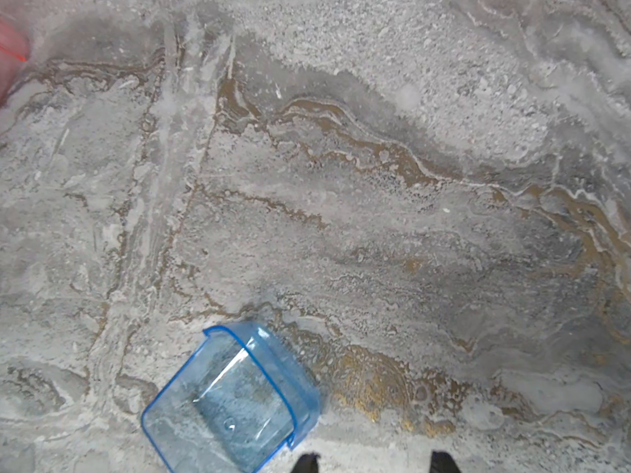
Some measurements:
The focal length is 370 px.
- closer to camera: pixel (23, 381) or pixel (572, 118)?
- Pixel (572, 118)
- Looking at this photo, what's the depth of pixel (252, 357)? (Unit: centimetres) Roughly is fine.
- ~17 cm
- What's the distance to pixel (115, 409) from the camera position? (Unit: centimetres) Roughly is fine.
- ~20 cm
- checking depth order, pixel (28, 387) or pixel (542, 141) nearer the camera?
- Pixel (542, 141)
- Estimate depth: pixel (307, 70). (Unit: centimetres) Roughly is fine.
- ~20 cm
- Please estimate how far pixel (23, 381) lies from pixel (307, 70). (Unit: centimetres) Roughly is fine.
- ~22 cm
